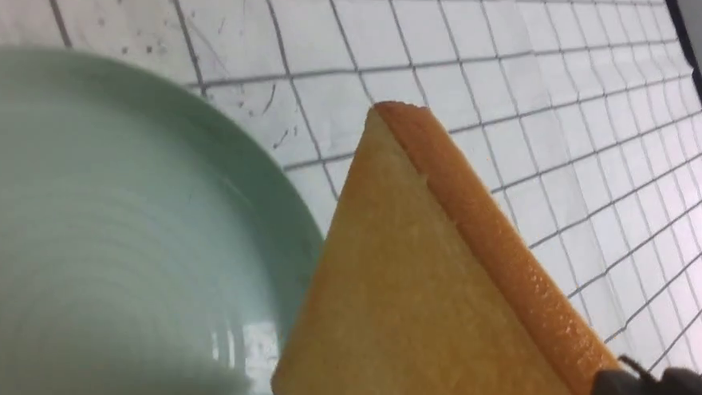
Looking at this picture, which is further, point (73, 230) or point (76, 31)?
point (76, 31)

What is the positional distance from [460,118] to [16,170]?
271mm

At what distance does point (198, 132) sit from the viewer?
26.5 cm

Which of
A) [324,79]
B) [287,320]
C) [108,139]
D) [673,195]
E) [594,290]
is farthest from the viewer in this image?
[673,195]

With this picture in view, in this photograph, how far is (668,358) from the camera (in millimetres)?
555

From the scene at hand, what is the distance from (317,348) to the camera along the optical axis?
22.5 cm

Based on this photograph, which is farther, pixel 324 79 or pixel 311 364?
pixel 324 79

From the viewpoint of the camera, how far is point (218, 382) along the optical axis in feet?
0.815

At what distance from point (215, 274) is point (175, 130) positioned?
54mm

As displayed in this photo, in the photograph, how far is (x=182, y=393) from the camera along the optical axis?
0.237m

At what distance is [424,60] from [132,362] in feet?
0.851

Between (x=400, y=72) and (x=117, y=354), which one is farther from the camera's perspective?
(x=400, y=72)

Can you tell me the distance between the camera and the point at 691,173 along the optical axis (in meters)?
0.721

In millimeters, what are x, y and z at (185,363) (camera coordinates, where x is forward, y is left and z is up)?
(242, 56, -56)

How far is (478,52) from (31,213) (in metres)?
0.323

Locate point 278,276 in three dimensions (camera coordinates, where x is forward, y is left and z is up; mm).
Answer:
(281, 28, -31)

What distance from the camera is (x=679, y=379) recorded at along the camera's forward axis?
0.349 feet

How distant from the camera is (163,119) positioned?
0.838ft

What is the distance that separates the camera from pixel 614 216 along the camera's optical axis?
1.818 ft

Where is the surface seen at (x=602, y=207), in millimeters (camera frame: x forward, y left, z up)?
(544, -191, -8)

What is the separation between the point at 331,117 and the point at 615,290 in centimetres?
28.7

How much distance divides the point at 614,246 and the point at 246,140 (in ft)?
1.177

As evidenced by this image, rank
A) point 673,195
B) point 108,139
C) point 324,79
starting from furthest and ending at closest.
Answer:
1. point 673,195
2. point 324,79
3. point 108,139
